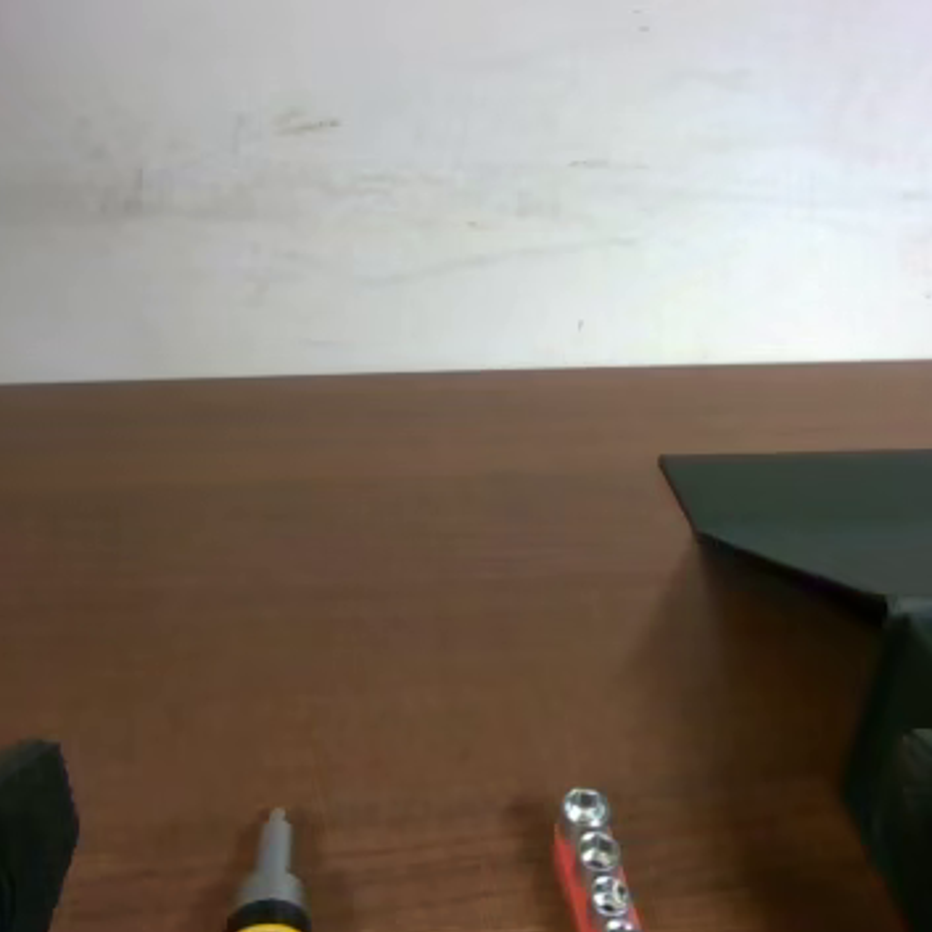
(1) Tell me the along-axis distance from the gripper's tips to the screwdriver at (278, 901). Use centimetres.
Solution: Along the tool axis, the screwdriver at (278, 901) sits beyond the tool tip by 9.5cm.
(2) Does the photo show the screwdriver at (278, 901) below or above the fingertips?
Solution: The screwdriver at (278, 901) appears below the fingertips in the photo.
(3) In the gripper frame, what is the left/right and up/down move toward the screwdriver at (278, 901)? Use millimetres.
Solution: To line the gripper up with the screwdriver at (278, 901) in its own frame, it should move 58mm to the left and 144mm down.
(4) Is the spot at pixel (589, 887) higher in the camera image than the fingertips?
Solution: No.
